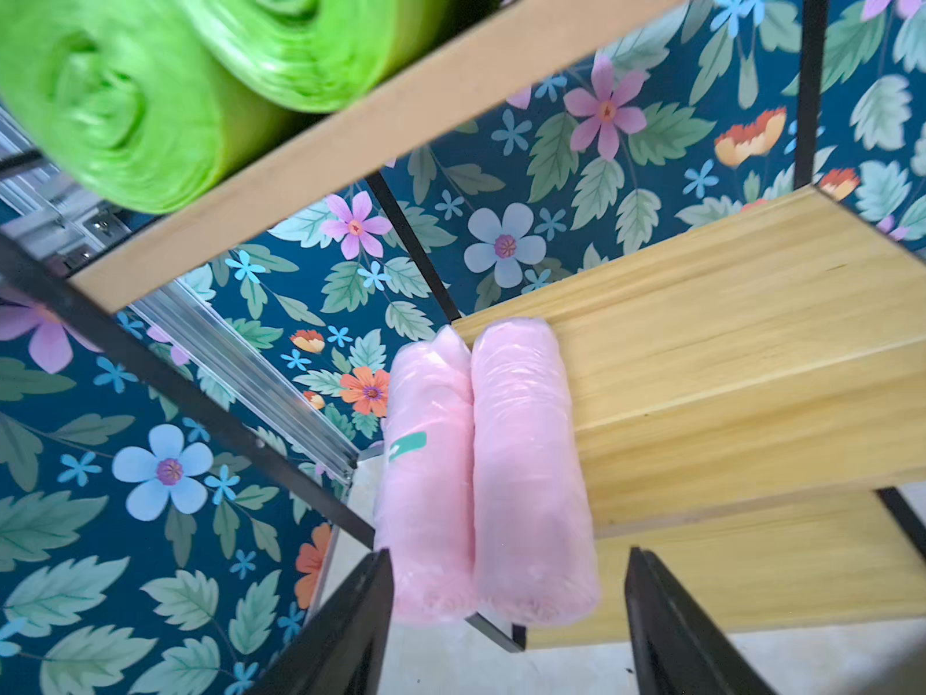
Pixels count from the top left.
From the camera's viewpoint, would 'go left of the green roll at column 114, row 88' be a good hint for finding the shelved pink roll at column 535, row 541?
No.
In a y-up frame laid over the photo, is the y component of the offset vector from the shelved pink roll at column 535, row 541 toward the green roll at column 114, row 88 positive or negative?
Positive.
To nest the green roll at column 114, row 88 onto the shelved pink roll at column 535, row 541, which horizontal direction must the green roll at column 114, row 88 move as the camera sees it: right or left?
Right.
